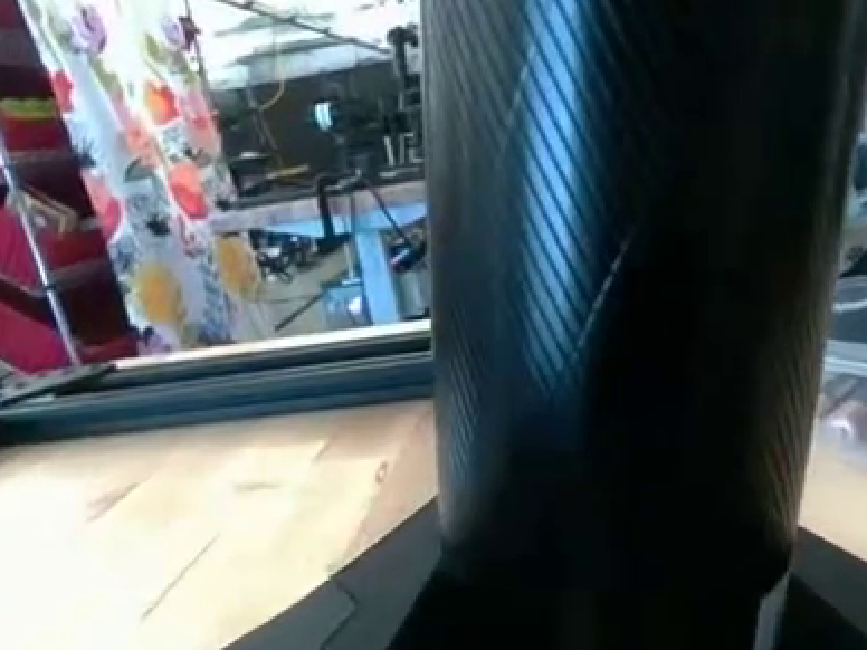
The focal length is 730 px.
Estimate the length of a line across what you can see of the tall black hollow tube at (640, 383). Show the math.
True size ≈ 3.6 cm
Opposite edges: (436, 383), (816, 383)
Apparent size = 816 - 436 = 380 px
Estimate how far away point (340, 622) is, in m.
0.065
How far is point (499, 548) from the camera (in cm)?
7.1
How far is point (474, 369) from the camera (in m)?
0.067
